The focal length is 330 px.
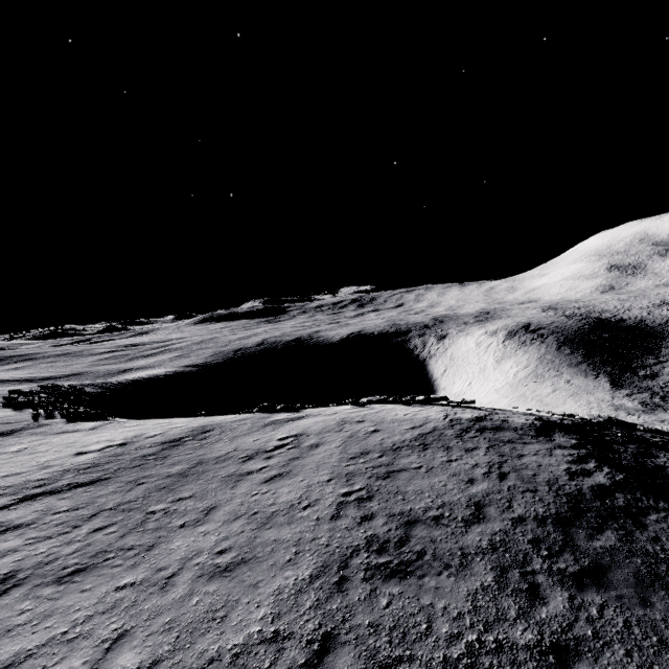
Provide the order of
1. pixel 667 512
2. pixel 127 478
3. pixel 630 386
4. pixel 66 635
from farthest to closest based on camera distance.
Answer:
pixel 630 386, pixel 127 478, pixel 667 512, pixel 66 635

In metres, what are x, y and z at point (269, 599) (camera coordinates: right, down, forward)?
(-1.41, 5.71, 7.21)

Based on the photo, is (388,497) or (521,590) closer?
(521,590)

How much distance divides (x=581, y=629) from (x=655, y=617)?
1640mm

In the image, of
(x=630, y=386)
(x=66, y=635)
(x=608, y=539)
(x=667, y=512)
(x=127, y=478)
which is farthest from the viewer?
(x=630, y=386)

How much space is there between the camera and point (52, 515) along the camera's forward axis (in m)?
11.4

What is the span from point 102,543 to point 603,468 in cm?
1673

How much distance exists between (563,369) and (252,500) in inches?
2537

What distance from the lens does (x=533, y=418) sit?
17547 millimetres

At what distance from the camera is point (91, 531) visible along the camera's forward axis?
1026cm

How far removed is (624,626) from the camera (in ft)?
20.8

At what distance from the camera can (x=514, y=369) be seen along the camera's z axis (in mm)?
65500

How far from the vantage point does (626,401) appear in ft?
146

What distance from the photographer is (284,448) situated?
14.8 meters

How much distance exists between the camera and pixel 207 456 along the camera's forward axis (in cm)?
1494

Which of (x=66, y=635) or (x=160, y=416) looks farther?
(x=160, y=416)

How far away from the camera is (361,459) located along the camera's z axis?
13164mm

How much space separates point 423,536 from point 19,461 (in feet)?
65.4

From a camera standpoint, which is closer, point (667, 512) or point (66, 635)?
point (66, 635)

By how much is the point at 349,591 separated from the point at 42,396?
47.6 metres

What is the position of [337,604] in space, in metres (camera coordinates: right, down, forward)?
(0.05, 5.64, 6.98)

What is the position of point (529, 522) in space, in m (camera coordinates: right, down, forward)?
(5.36, 5.16, 9.20)

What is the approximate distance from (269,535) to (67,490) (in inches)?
374
